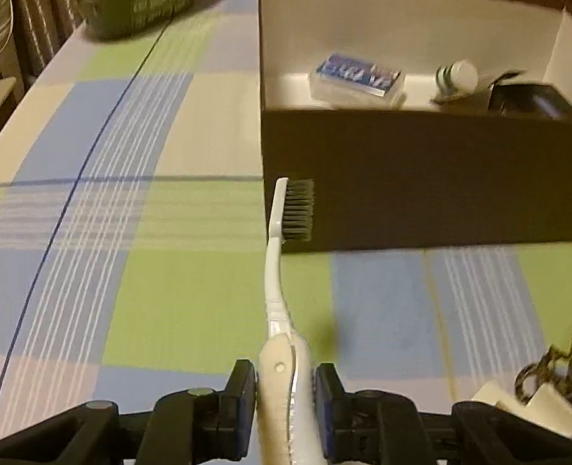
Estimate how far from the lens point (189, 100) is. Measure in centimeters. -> 42.4 centimeters
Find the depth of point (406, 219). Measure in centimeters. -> 28.4 centimeters
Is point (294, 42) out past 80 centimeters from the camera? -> no
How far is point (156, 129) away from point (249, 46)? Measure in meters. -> 0.168 meters
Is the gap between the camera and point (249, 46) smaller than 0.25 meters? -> no
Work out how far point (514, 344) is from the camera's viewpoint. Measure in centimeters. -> 26.0 centimeters
